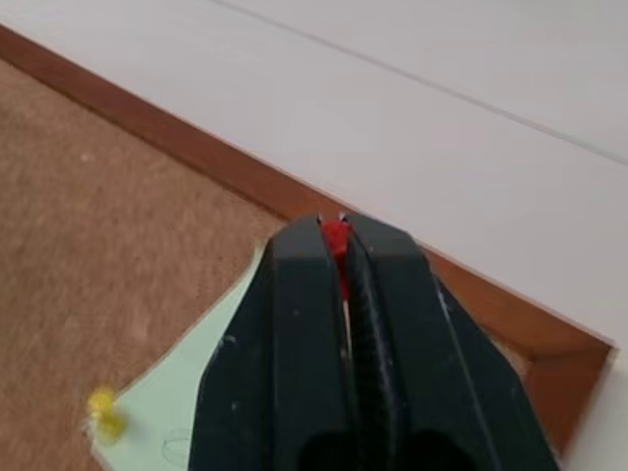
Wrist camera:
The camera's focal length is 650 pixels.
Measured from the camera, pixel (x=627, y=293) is 22.2 cm away.
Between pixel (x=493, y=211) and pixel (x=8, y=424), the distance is 17.5 cm.
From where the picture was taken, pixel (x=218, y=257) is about 21.0 cm away.
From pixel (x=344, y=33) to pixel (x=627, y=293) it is 18.5 cm.
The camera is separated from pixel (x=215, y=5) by 34.6 cm.
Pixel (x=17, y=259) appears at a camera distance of 20.6 cm.
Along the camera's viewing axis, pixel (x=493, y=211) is 24.5 cm out.
